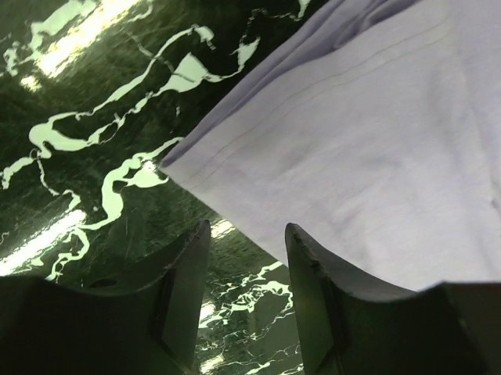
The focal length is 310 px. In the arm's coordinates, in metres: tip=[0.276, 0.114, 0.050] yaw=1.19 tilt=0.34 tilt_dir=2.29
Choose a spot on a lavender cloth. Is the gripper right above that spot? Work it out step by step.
Lavender cloth: at (358, 137)
Going straight down, the gripper lands at: (238, 188)
Offset right in the image ~ 0.067 m
Offset up in the image ~ 0.032 m
Image right, in the arm's axes = (cos(yaw), sin(yaw)) = (cos(1.19), sin(1.19)) = (0.372, 0.928)
Image up, in the arm's axes = (-sin(yaw), cos(yaw)) = (-0.928, 0.372)
Move = offset right * image right + offset up * image up = 0.067 * (0.372, 0.928) + 0.032 * (-0.928, 0.372) = (-0.005, 0.074) m
Target = tip + move = (0.276, 0.114) + (-0.005, 0.074) = (0.271, 0.188) m
Distance to move = sqrt((-0.005)**2 + 0.074**2) = 0.074 m
Lined up (within 0.02 m)? 0.074 >= 0.02, so no
